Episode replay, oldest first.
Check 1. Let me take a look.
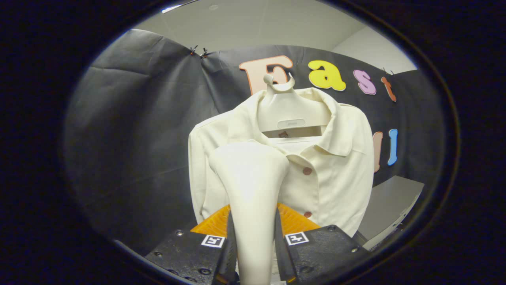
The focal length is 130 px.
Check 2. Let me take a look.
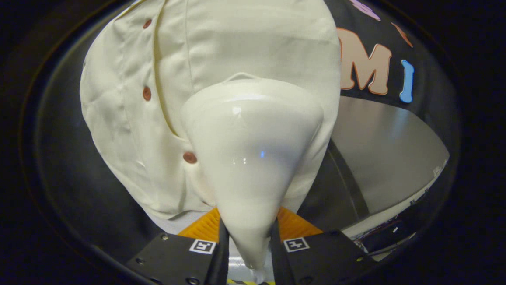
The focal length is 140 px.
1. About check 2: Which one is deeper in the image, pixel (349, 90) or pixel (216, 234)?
Pixel (349, 90)
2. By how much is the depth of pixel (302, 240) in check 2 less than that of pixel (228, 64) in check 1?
46.8 cm
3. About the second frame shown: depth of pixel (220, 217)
10.4 cm
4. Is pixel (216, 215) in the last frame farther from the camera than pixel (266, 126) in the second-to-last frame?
No
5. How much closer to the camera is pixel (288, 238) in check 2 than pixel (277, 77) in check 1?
43.1 cm
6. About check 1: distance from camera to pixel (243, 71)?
52.2 cm
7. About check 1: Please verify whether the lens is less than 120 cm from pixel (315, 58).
Yes
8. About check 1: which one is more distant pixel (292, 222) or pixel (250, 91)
Pixel (250, 91)
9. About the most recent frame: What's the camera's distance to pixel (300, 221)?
9.3 cm
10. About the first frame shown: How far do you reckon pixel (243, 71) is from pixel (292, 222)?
66.1 cm
